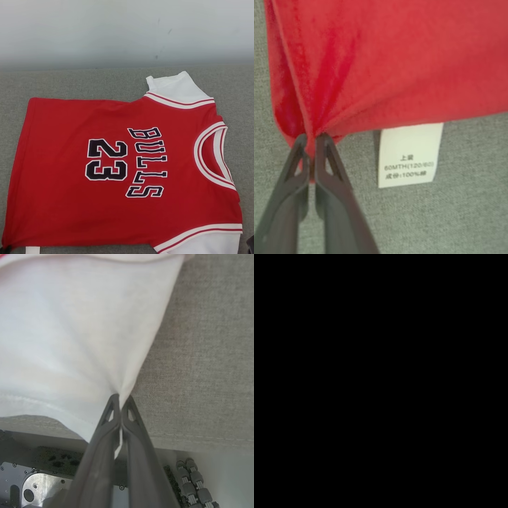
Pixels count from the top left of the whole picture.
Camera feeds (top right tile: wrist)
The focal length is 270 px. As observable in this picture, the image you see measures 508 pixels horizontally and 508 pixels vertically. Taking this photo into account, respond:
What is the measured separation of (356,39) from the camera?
11.8 centimetres

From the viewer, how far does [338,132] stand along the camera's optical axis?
0.113 meters

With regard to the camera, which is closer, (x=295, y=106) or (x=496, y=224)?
(x=295, y=106)

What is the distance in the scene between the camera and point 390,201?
0.128m

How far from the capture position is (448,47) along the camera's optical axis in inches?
5.00

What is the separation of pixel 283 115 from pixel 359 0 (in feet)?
0.205

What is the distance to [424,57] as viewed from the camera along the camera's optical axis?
12.4cm

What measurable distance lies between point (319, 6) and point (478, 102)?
84mm

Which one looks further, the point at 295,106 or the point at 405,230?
the point at 405,230

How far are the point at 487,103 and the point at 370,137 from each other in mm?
54

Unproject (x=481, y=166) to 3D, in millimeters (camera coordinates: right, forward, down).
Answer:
(44, 137, 18)

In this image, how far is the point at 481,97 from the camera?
13.3cm

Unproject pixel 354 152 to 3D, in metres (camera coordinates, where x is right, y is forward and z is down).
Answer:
(-0.012, 0.122, 0.012)

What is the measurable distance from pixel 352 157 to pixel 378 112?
2.3cm

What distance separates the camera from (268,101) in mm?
110

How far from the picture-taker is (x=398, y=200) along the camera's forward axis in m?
0.129
